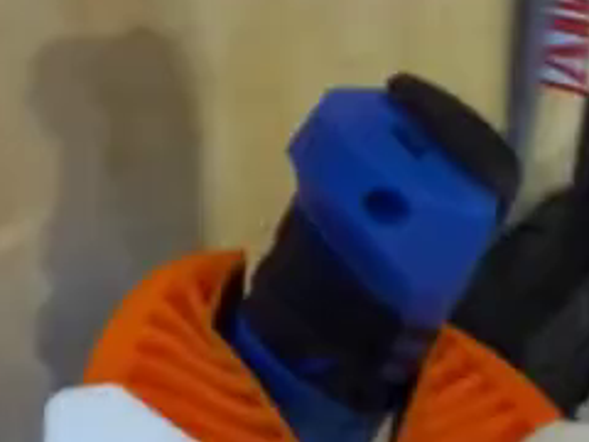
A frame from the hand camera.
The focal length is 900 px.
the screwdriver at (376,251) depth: 141 mm
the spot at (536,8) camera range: 373 mm
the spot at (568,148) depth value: 472 mm
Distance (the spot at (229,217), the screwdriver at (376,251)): 121 mm
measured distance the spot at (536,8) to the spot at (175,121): 203 mm
